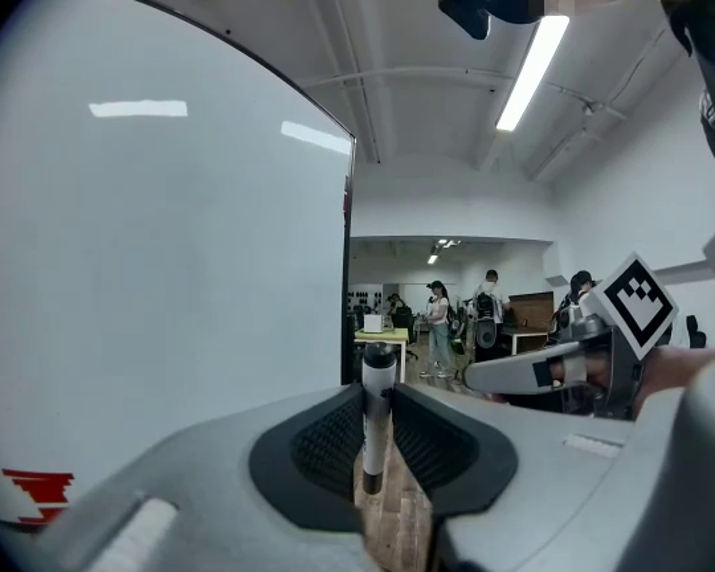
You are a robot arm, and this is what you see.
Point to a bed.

Not in this picture.

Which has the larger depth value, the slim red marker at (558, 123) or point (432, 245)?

Not in this picture.

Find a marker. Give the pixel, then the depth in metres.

(378, 417), 0.1 m

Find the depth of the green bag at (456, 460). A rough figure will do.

Not in this picture.

